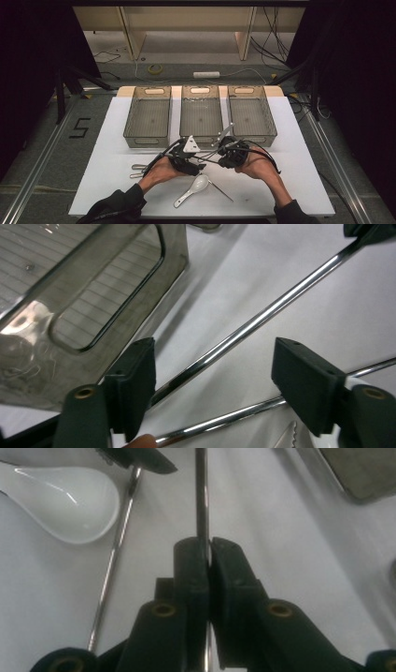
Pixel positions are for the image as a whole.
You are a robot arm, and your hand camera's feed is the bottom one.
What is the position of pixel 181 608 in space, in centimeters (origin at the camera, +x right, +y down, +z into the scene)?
(-0.4, 1.1, 6.6)

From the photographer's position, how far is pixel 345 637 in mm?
181

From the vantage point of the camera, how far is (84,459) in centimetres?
17.1

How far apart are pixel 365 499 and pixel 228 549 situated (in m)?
0.12

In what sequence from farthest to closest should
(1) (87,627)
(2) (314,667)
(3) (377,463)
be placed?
1. (1) (87,627)
2. (3) (377,463)
3. (2) (314,667)

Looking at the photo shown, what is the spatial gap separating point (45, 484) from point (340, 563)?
17.6 cm

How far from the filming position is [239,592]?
2.85 inches

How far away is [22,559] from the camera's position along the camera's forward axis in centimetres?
16.7

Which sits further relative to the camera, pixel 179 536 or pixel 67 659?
pixel 179 536

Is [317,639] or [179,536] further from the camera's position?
[179,536]

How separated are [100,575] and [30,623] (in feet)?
0.16

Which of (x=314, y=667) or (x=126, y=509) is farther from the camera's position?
(x=126, y=509)

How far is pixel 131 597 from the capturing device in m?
0.17

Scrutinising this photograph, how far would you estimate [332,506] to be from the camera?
181mm

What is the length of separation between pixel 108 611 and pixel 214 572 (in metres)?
0.10

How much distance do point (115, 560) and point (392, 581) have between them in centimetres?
16.4

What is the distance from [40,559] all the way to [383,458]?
18.7 centimetres

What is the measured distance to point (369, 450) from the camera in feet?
0.47

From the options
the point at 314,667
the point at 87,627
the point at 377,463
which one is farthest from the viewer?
the point at 87,627

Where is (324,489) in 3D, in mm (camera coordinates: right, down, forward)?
(76, -43, 181)

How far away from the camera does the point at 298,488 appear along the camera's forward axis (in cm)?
18.0

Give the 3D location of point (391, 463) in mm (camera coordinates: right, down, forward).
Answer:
(88, -44, 139)

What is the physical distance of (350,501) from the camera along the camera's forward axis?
0.597ft
